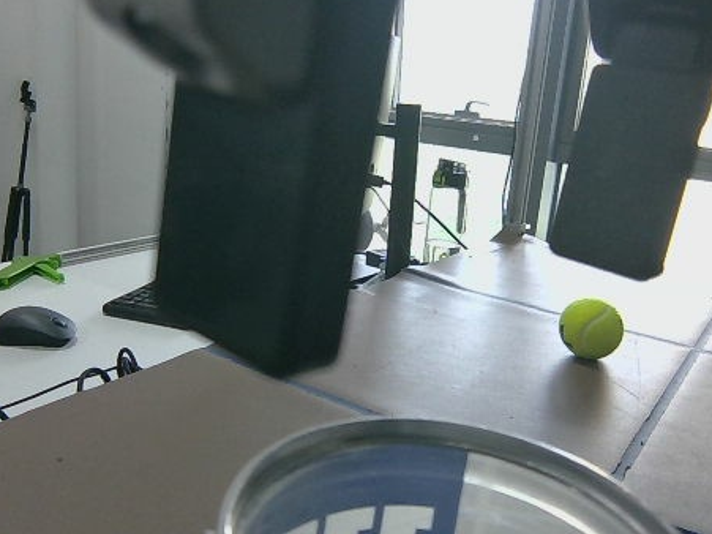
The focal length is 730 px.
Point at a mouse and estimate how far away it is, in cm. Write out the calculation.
Location: (27, 324)
Edge pixels: (32, 305), (32, 346)
Apparent size = 346 − 305 = 41 px
Physical size ≈ 5.7 cm
Depth = focal length × physical size ÷ apparent size = 730 × 5.7 ÷ 41 = 101.5 cm
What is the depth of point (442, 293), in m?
0.997
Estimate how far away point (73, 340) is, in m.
0.980
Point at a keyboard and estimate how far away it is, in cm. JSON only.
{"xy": [136, 305], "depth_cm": 109.0}
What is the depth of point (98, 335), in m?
1.009
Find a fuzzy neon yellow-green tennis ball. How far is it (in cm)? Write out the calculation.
Location: (589, 321)
Edge pixels: (559, 329), (622, 329)
Apparent size = 622 − 559 = 63 px
Physical size ≈ 6.4 cm
Depth = focal length × physical size ÷ apparent size = 730 × 6.4 ÷ 63 = 74.2 cm
